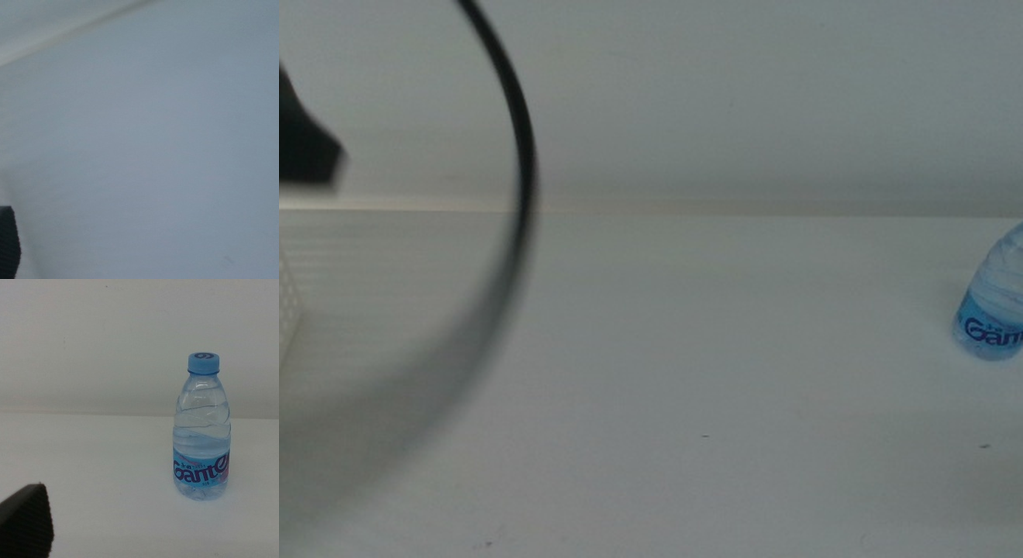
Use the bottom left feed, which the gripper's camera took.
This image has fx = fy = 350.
[INFO] object width the bottle at (204, 426): 5.9cm.
[INFO] the bottle at (204, 426) len: 16.1cm.
